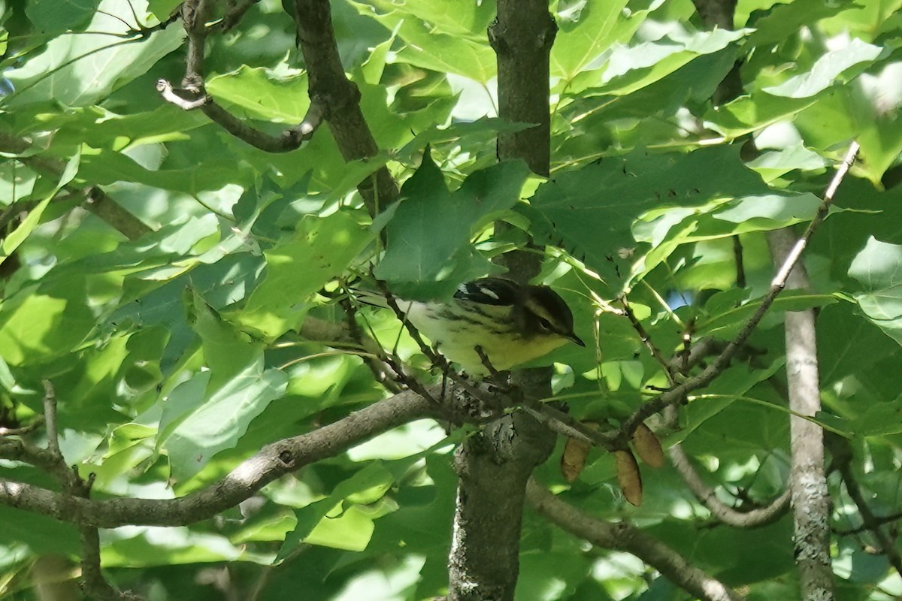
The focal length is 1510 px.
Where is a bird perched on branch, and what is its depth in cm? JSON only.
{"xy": [493, 324], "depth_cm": 85.3}
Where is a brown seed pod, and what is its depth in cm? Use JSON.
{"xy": [628, 477], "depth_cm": 74.3}
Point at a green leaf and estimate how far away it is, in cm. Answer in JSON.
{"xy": [633, 194], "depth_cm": 63.8}
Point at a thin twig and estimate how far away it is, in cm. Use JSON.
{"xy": [754, 318], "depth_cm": 62.8}
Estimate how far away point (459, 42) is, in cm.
75.3
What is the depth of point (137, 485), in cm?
89.5
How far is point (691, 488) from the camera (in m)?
0.897
